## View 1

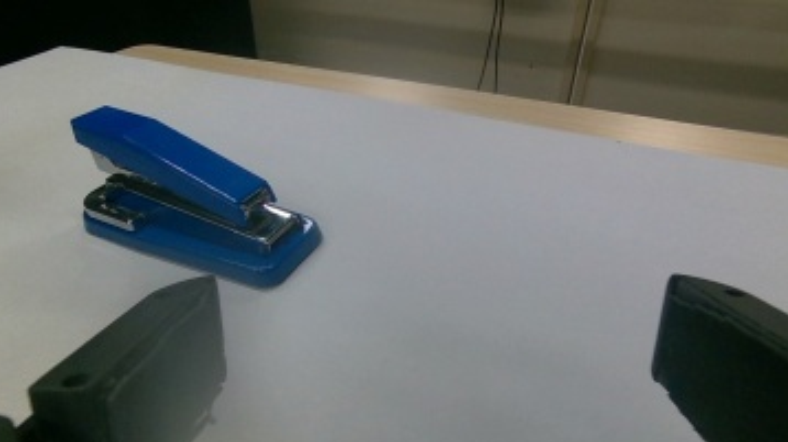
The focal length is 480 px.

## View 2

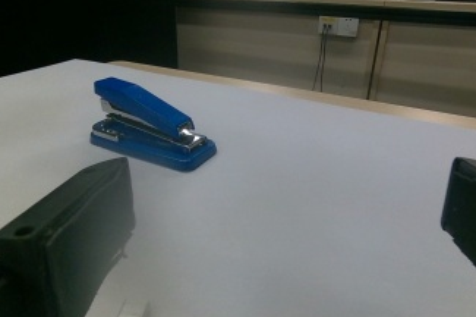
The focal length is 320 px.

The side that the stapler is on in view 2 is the left.
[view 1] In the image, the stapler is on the left.
